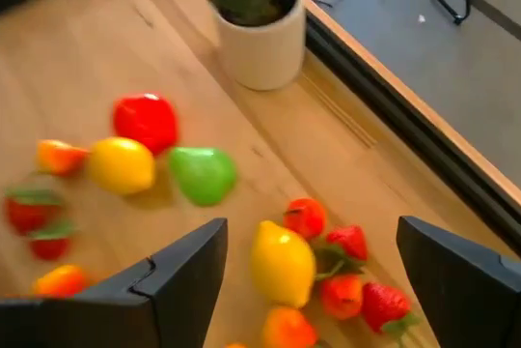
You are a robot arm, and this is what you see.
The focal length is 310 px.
Prompt: To drag the dark frame rail at x=408, y=116 toward the middle of the image, which side of it do you hold, right or left?
Response: left

Prompt: Suppose the yellow lemon at x=283, y=255 is pushed on its right side, camera view. Does it slide toward the dark frame rail at x=408, y=116?
Response: no

Prompt: Turn the image upside down: which of the dark frame rail at x=408, y=116 or the yellow lemon at x=283, y=255 would now appear lower?
Response: the dark frame rail

